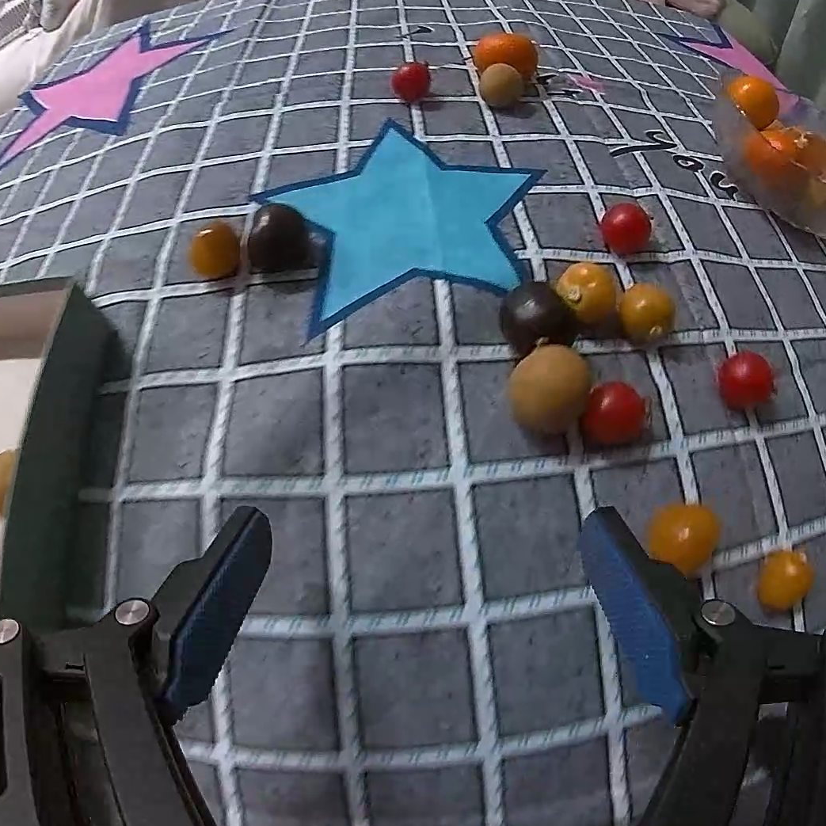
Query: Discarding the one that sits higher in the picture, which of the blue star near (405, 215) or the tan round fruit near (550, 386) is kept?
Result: the tan round fruit
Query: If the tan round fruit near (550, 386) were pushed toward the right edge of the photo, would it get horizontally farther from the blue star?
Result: yes
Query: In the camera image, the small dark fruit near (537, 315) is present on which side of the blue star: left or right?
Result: right
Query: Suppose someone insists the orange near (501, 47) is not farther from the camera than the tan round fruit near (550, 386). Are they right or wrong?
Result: wrong
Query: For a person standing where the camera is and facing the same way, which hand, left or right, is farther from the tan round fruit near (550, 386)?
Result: left
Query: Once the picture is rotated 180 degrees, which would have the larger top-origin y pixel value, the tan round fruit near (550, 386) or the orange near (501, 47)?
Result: the orange
